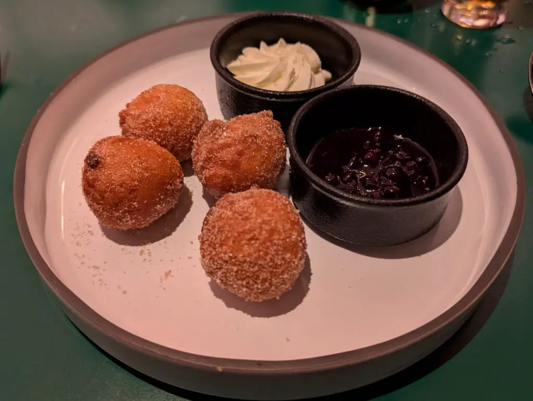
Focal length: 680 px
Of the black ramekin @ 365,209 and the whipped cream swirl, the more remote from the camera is the whipped cream swirl.
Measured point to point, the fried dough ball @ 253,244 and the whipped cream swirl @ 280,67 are 11.1 cm apart.
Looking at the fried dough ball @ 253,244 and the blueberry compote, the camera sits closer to the fried dough ball.
